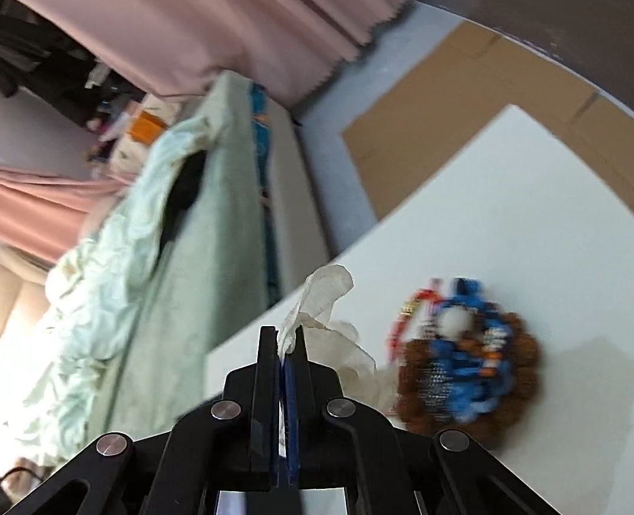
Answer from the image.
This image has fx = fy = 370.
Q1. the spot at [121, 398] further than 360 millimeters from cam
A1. Yes.

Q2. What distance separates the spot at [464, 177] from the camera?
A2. 26.5 centimeters or so.

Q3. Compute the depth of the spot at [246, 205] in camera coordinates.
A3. It's roughly 76.4 centimeters from the lens.

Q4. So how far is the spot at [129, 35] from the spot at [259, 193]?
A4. Close to 99.1 centimeters.

